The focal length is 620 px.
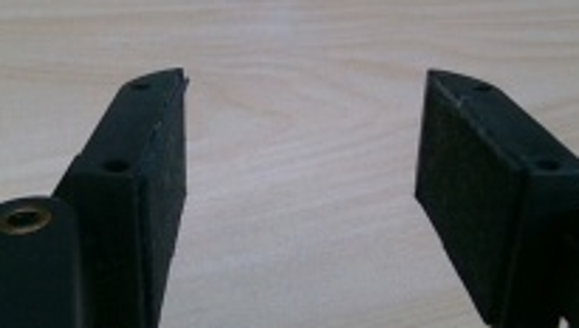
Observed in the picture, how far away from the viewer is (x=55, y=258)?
6.7 centimetres

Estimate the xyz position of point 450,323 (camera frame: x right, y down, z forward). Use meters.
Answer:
(0.048, 0.047, 0.188)

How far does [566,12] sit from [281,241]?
0.200 m

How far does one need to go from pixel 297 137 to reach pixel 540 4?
160 millimetres

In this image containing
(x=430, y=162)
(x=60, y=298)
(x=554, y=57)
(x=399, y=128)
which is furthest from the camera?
(x=554, y=57)

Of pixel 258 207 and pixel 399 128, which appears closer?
pixel 258 207

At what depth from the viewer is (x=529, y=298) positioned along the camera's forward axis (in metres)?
0.087

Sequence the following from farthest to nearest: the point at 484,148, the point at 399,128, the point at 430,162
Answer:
the point at 399,128
the point at 430,162
the point at 484,148

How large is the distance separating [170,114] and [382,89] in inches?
5.88

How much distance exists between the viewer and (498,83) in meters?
0.255

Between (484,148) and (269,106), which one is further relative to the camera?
(269,106)

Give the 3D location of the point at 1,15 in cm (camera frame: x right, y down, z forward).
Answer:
(-10.3, -5.3, 21.1)

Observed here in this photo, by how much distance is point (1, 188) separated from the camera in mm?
175

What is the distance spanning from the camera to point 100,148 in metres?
0.083

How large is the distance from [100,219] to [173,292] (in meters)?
0.097

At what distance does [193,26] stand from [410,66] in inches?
3.47

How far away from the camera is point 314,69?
0.765ft

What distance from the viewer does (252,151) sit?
0.205 metres

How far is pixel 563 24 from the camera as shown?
29.0 centimetres

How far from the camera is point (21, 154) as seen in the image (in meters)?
0.183

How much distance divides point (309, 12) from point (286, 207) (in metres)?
0.094

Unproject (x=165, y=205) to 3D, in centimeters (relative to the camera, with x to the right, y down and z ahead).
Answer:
(-1.9, 0.6, 9.4)
